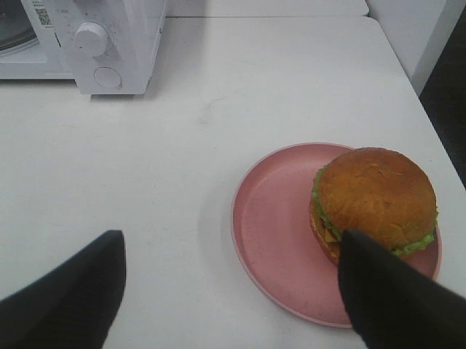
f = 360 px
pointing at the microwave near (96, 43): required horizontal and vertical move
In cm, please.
15.5 cm to the left; 4.8 cm up
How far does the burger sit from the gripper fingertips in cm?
about 21.4 cm
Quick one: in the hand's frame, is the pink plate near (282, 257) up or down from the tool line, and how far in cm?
14.8 cm down
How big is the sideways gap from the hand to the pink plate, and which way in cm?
5.3 cm to the right
